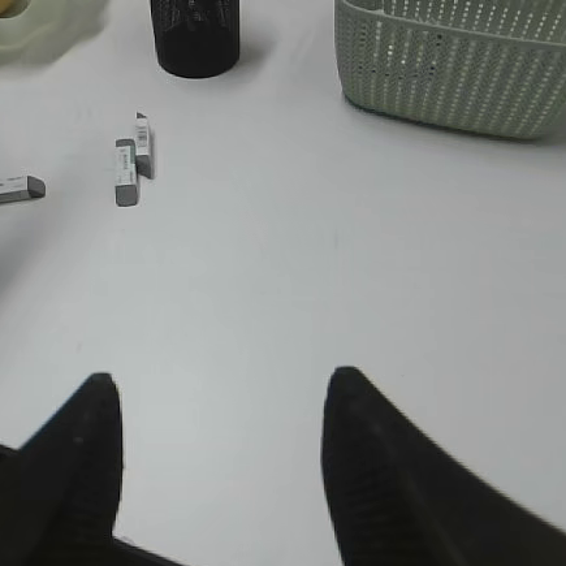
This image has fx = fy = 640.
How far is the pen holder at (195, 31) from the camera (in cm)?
54.7
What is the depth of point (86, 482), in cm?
9.4
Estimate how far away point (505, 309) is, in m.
0.397
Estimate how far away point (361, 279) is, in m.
0.415
